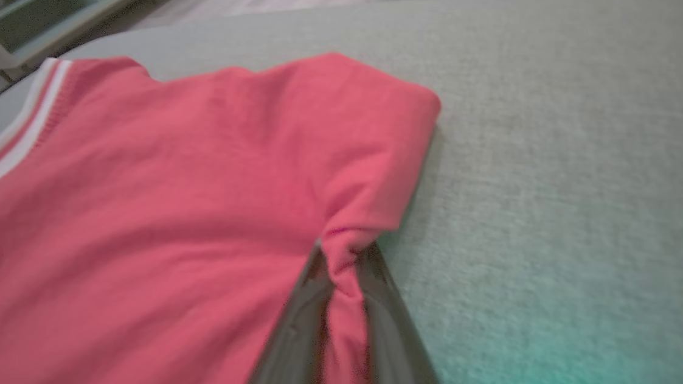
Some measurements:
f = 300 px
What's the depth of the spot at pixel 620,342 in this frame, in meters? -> 0.062 m
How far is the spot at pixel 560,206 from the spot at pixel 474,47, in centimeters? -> 9.6 cm
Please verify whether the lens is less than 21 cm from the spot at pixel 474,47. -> yep
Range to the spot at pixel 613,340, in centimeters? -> 6.2 cm
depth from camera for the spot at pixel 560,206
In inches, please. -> 3.3 in
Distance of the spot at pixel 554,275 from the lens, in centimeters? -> 7.4 cm
